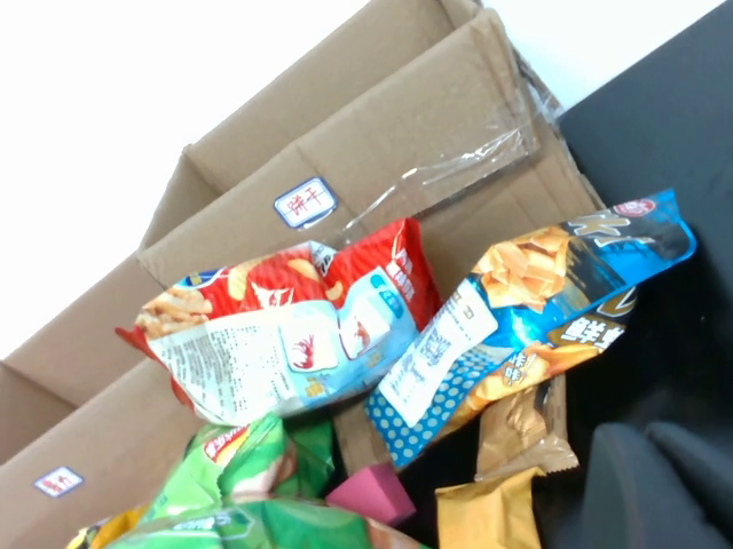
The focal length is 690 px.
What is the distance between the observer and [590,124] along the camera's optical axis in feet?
1.829

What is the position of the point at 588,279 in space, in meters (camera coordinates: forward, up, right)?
(0.363, 0.005, 0.117)

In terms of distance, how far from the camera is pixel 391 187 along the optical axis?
420 mm

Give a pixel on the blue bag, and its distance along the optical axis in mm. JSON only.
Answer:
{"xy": [538, 310], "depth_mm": 385}

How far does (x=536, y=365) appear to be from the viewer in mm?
391

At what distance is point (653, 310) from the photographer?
1.333 ft

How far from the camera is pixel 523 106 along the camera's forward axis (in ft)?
1.281

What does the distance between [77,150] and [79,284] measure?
0.509ft

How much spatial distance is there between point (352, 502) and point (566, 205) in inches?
9.07

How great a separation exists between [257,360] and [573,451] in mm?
189

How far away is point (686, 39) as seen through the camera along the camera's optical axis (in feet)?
1.788

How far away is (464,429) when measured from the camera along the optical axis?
17.50 inches

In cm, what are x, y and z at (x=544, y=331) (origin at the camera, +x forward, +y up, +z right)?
(38.6, -2.3, 10.0)

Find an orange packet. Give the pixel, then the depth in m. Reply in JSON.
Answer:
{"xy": [493, 516], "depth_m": 0.382}

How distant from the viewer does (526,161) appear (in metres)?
0.417

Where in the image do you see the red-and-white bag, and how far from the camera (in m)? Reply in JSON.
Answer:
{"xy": [288, 326], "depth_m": 0.415}

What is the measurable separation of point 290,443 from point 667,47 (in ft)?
1.399

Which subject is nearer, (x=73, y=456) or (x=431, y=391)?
(x=431, y=391)

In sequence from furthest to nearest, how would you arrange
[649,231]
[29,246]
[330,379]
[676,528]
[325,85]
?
1. [29,246]
2. [325,85]
3. [330,379]
4. [649,231]
5. [676,528]
